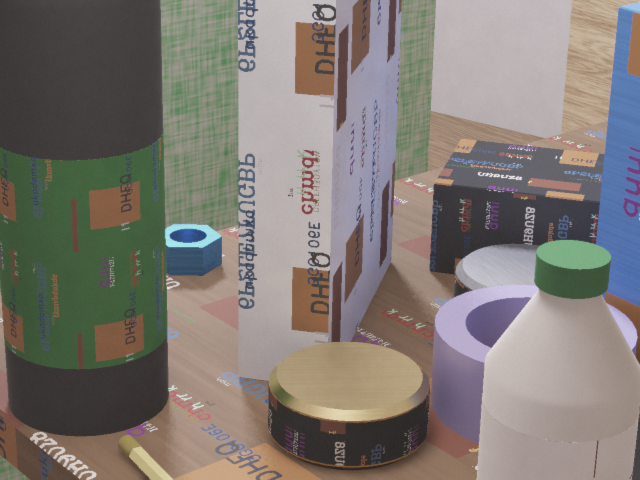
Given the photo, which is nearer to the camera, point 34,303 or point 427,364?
point 34,303

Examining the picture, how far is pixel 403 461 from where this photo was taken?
802mm

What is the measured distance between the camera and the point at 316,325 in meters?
0.859

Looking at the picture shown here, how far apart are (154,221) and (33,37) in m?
0.119

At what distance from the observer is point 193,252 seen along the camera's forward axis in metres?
1.007

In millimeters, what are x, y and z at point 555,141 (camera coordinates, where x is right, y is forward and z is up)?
(194, 1277, 81)

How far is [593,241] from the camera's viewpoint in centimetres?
98.7

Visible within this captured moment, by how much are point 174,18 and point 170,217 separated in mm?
187

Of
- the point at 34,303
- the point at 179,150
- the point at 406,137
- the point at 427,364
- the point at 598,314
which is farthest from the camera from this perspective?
the point at 406,137

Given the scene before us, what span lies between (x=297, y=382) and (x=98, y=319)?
0.108m

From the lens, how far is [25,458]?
83.0 centimetres

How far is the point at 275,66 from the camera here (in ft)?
2.648

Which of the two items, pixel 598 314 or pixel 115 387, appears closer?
pixel 598 314

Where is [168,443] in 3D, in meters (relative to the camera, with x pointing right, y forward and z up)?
(-0.080, 0.814, -0.107)

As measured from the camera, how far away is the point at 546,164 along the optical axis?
103.9cm

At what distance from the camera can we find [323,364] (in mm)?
825

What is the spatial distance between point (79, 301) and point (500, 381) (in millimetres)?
252
